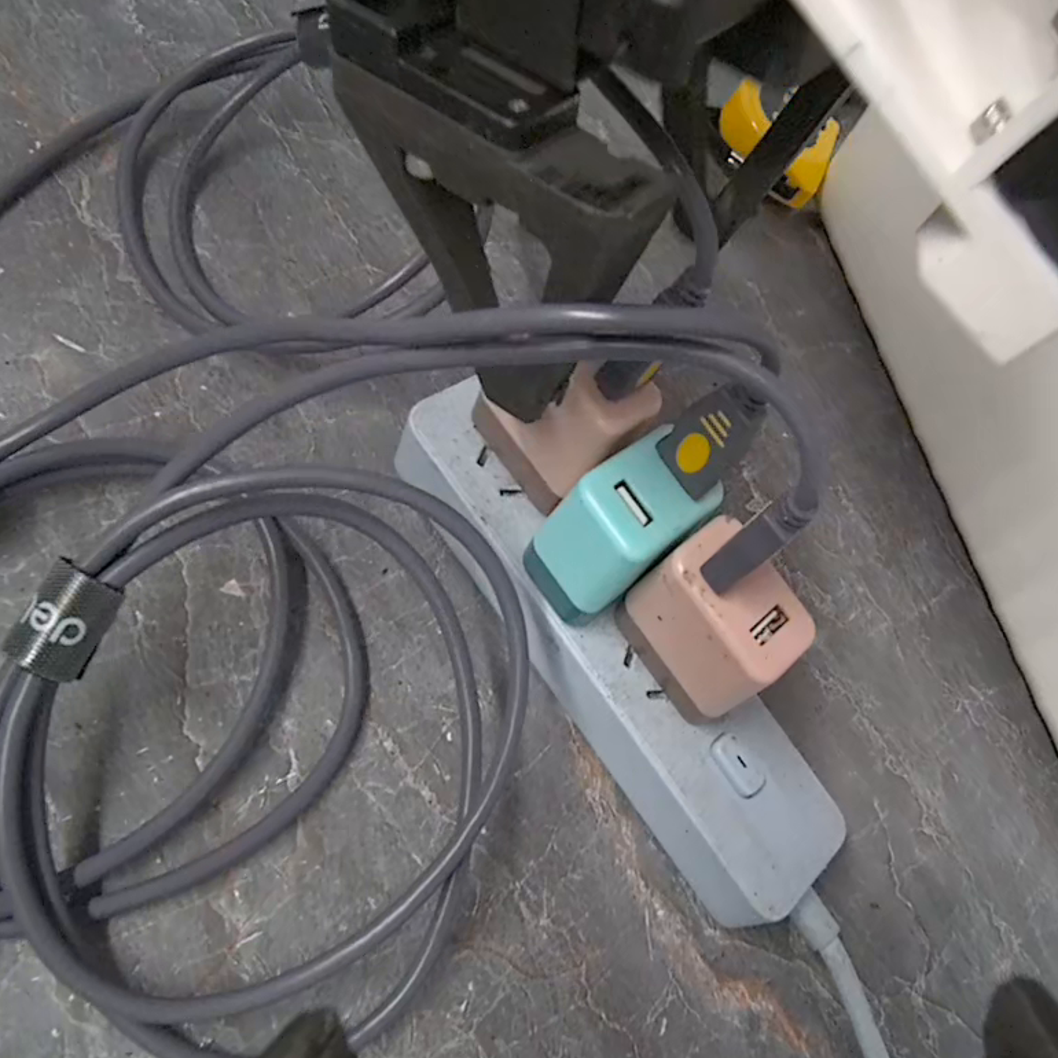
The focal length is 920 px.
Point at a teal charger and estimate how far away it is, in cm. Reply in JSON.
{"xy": [632, 510], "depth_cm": 23.5}
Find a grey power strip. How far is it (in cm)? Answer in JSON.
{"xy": [733, 803], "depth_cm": 26.5}
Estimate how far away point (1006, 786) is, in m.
0.36
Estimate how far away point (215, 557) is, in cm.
25.4
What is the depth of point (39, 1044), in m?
0.20
